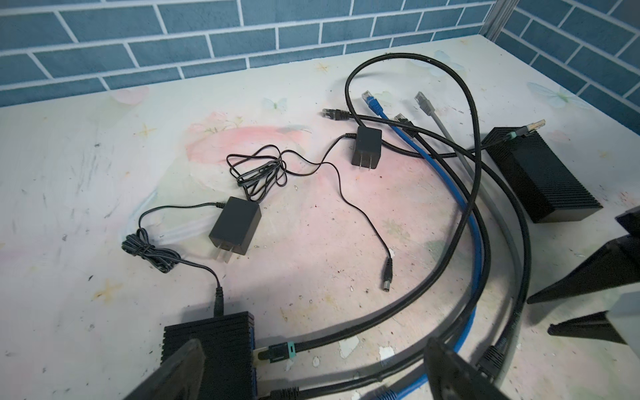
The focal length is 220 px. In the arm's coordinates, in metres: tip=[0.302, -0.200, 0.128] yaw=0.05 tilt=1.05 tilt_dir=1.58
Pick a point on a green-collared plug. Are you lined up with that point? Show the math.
Green-collared plug: pixel (277, 354)
Where the gripper would land if lowered vertically: (298, 363)
Gap right in the image ≈ -0.018 m
Gap up in the image ≈ 0.005 m
Image right, in the arm's axes = (cos(yaw), sin(yaw)) = (cos(0.05), sin(0.05)) = (0.999, 0.050)
Image up, in the arm's axes = (-sin(yaw), cos(yaw)) = (-0.050, 0.999)
Move = gap right · image right + gap up · image up = -0.018 · (0.999, 0.050) + 0.005 · (-0.050, 0.999) = (-0.018, 0.004) m
Goal = tip + move = (0.302, -0.200) + (-0.018, 0.004) = (0.284, -0.196) m
Length of the move = √((-0.018)² + 0.004²) = 0.018 m
Lined up (within 0.02 m)? 0.018 < 0.02, so yes
